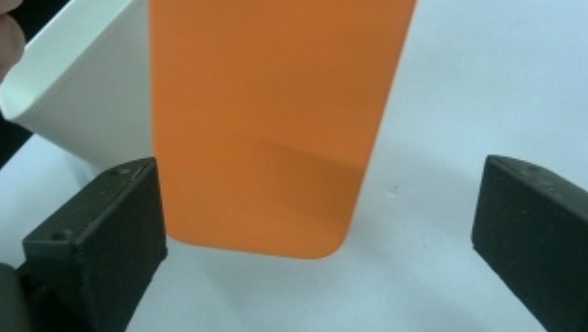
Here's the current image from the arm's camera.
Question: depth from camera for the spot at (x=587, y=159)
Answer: 172 millimeters

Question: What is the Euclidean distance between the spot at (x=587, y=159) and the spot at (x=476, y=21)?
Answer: 111 millimeters

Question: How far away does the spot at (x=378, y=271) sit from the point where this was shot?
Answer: 188 millimeters

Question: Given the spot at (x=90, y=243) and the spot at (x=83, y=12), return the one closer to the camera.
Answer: the spot at (x=90, y=243)

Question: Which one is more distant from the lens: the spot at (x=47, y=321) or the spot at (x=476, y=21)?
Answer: the spot at (x=476, y=21)

